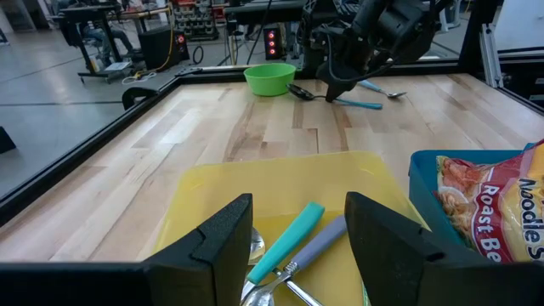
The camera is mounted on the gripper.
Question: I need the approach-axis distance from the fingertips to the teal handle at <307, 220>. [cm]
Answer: ~12.9 centimetres.

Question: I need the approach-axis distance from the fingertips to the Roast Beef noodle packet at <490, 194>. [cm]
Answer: ~6.7 centimetres.

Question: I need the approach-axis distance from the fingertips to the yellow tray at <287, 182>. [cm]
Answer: ~14.9 centimetres.

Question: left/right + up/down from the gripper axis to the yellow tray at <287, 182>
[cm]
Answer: Right by 0.2 centimetres, then down by 6.2 centimetres.

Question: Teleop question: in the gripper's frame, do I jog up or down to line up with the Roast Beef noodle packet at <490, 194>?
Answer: Down.

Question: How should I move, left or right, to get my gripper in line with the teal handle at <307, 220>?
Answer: Right.

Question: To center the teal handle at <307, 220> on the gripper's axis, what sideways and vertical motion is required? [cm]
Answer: Right by 2.1 centimetres, then down by 9.2 centimetres.

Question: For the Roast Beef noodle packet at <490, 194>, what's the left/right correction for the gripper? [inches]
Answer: Right by 5.3 inches.

